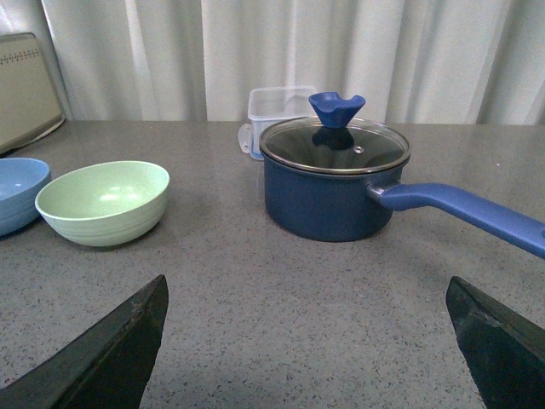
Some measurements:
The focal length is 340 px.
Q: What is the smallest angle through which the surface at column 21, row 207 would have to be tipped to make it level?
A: 76 deg
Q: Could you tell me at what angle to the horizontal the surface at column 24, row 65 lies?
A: 90 deg
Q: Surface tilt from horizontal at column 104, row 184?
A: 65 deg
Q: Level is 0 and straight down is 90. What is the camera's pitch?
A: 30 deg
